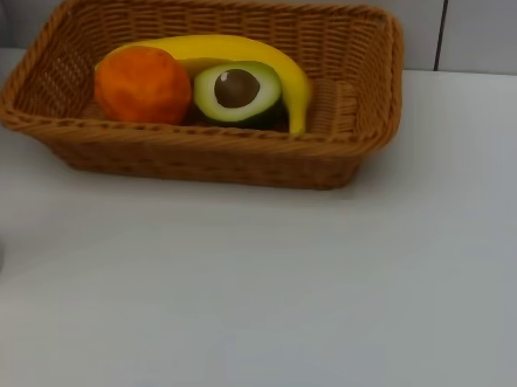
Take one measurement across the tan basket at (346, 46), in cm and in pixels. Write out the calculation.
Real size ≈ 29.9 cm
Edges: (9, 79), (400, 100)
Size in pixels = √((400 - 9)² + (100 - 79)²) = 392 px
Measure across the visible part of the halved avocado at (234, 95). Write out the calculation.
Real size ≈ 7.3 cm
Edges: (193, 95), (281, 95)
Size in pixels = 281 - 193 = 88 px
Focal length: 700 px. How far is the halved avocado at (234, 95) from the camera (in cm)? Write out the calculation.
Distance from the camera = focal length · real size / size in pixels = 700 · 7.3 / 88 = 58.1 cm
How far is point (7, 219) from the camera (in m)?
0.540
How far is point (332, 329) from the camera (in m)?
0.468
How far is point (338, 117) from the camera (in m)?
0.623
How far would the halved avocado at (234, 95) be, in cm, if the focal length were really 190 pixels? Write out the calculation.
Distance from the camera = focal length · real size / size in pixels = 190 · 7.3 / 88 = 15.8 cm
